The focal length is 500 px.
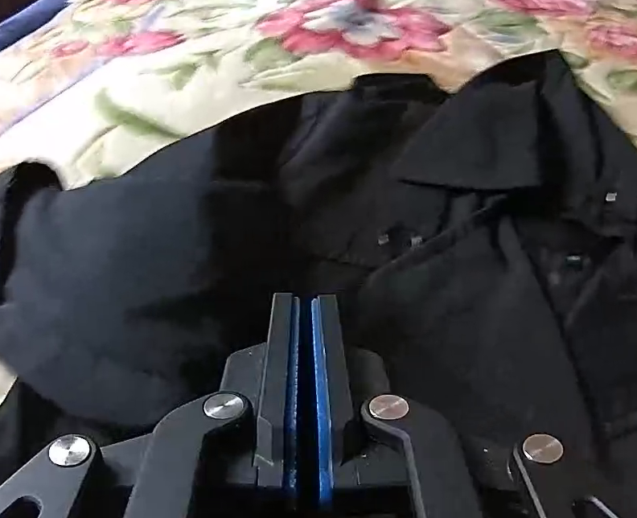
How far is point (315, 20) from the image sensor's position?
562 millimetres

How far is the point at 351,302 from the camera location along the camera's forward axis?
0.892ft

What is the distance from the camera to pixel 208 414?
0.076 m

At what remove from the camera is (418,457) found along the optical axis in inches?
2.71

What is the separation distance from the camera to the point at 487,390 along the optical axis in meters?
0.252

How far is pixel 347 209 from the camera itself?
32.2 centimetres

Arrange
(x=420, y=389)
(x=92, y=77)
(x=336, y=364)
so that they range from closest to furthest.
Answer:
(x=336, y=364)
(x=420, y=389)
(x=92, y=77)

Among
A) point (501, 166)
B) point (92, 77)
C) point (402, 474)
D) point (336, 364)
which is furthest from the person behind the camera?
point (92, 77)

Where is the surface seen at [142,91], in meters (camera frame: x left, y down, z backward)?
(0.164, -0.153, -0.443)

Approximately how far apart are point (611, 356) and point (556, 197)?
13.1 cm

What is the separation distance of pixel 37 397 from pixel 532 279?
0.923 ft

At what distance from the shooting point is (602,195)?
0.345 metres

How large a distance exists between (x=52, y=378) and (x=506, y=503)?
213 millimetres

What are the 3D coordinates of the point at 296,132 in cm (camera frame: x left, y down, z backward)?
(1.6, -9.4, -37.6)

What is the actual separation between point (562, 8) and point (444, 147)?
1.728 ft

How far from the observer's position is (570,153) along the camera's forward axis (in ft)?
1.234

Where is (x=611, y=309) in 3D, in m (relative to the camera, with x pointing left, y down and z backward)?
(-0.183, 0.037, -0.285)

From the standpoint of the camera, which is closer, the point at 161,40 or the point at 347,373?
the point at 347,373

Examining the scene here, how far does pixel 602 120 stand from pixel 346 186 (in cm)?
25.2

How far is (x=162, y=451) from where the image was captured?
6.8cm

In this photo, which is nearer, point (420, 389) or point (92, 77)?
point (420, 389)

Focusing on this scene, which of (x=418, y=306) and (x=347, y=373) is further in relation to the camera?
(x=418, y=306)

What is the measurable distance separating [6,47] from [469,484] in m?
0.670
